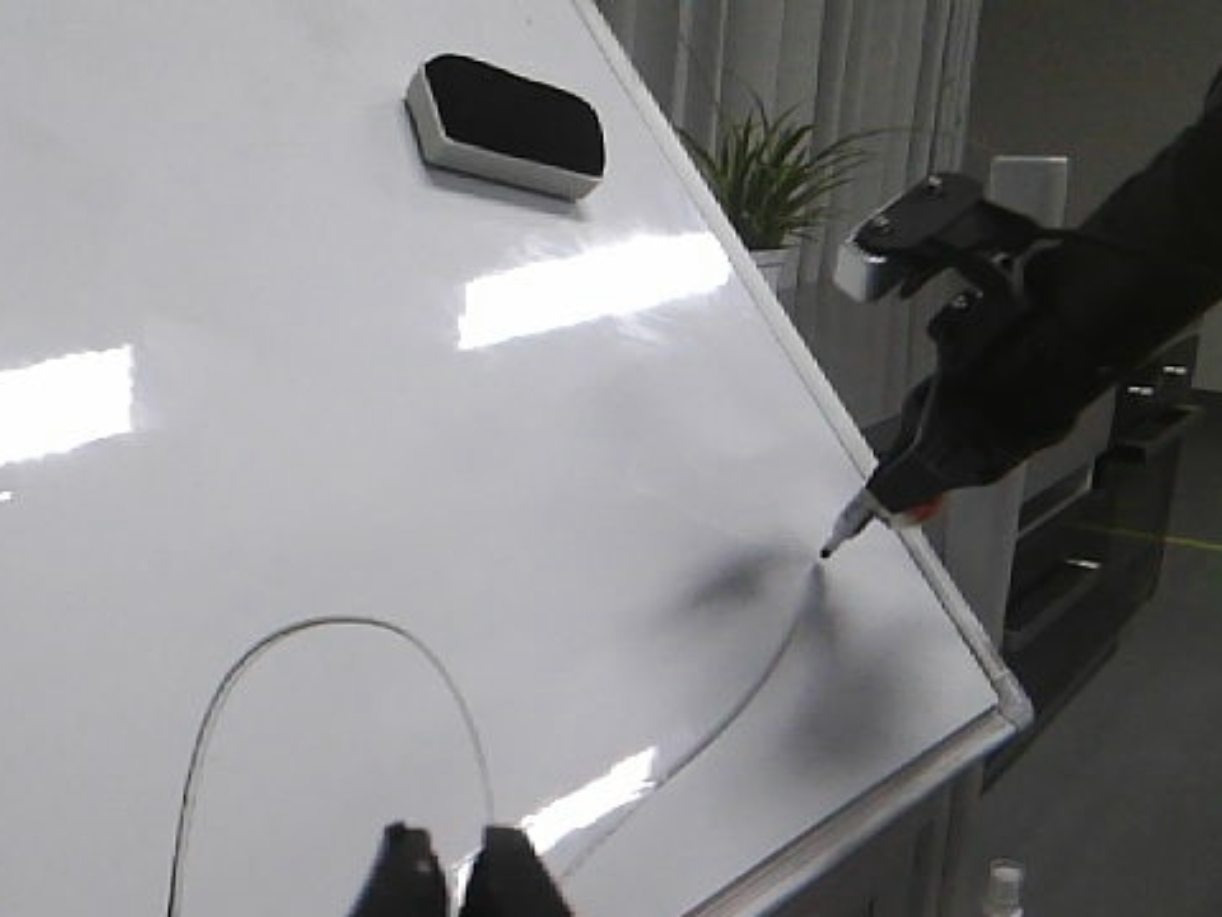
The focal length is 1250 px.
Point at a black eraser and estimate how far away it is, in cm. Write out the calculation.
Location: (495, 126)
Edge pixels: (408, 100), (605, 151)
Apparent size = sqrt((605 - 408)**2 + (151 - 100)**2) = 203 px
Real size ~ 11.5 cm
Depth = focal length * real size / apparent size = 1250 * 11.5 / 203 = 70.8 cm
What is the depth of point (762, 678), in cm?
60.7
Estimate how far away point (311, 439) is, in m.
0.522
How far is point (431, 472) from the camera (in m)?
0.549
